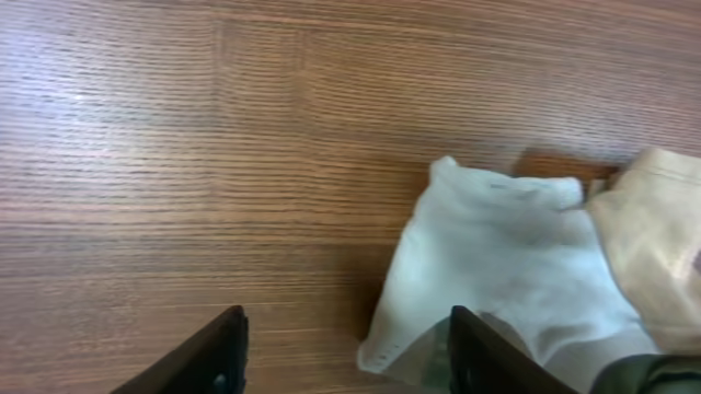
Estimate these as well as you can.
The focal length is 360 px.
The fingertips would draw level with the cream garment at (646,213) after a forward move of 3.4 in.
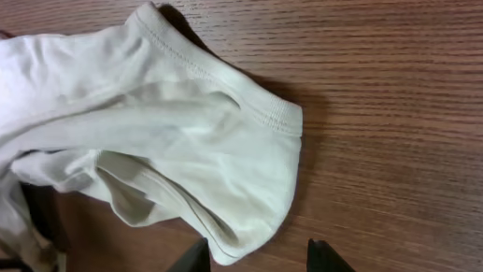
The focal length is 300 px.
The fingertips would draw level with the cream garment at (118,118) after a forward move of 4.3 in.
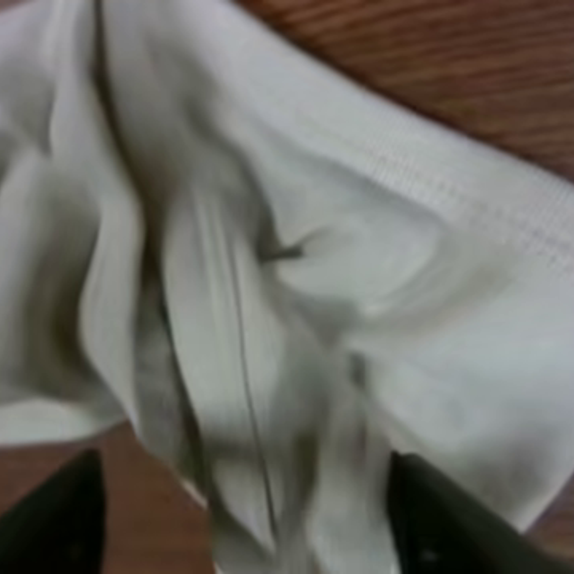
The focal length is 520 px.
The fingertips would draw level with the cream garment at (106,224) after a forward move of 1.5 in.
